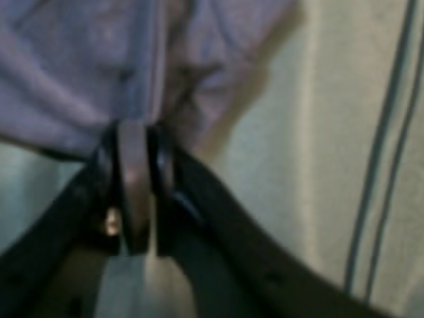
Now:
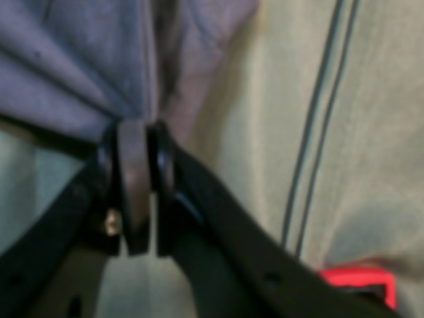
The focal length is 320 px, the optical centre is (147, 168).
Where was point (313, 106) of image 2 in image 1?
[379, 150]
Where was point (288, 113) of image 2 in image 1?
[348, 158]
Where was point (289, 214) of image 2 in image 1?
[351, 274]
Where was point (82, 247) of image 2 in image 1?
on the gripper
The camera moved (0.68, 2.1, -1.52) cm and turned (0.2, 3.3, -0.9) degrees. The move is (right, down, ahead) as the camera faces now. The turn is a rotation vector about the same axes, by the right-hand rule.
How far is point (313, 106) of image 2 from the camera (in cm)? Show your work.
In image 1: (379, 150)
Lens distortion: small
Without the rotation = (379, 150) rotated by (-0.2, -3.3, 0.9) degrees = (352, 155)
Parallax in y = 155 - 106 = 49 px
Pixels from centre = 155 - 168 = -13 px
Depth = (focal length × move down - pixels from centre × move ahead) / parallax = (320 × 2.1 - (-13) × (-1.52)) / 49 = (672 - 19.76) / 49 = 652.24 / 49 = 13.3 cm
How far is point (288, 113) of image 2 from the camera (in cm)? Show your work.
In image 1: (348, 158)
Lens distortion: small
Without the rotation = (348, 158) rotated by (-0.2, -3.3, 0.9) degrees = (323, 162)
Parallax in y = 162 - 113 = 49 px
Pixels from centre = 162 - 168 = -6 px
Depth = (focal length × move down - pixels from centre × move ahead) / parallax = (320 × 2.1 - (-6) × (-1.52)) / 49 = (672 - 9.12) / 49 = 662.88 / 49 = 13.5 cm
